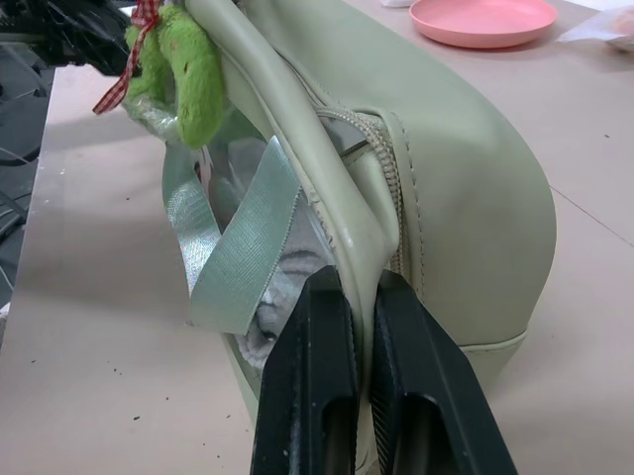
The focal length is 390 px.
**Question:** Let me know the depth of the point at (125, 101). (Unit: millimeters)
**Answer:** 183 millimeters or so.

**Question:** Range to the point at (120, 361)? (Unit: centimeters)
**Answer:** 21.2 centimeters.

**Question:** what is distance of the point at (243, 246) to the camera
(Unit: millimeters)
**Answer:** 116 millimeters from the camera.

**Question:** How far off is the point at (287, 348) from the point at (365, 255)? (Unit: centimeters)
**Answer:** Around 2.4 centimeters, point to point.

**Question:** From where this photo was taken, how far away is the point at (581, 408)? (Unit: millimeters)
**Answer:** About 173 millimeters from the camera.

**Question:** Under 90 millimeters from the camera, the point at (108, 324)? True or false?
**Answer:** false

